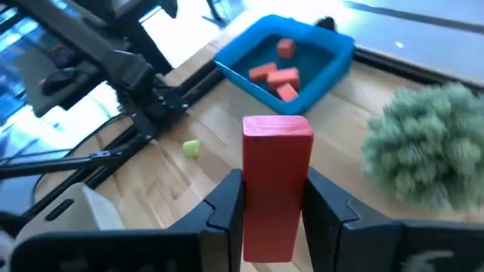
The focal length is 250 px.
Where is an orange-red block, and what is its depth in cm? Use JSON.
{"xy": [286, 75], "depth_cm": 49.8}
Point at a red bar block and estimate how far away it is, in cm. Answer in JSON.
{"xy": [277, 134], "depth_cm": 8.3}
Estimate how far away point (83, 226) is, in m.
0.479
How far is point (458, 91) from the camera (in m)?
0.247
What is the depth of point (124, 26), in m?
0.792
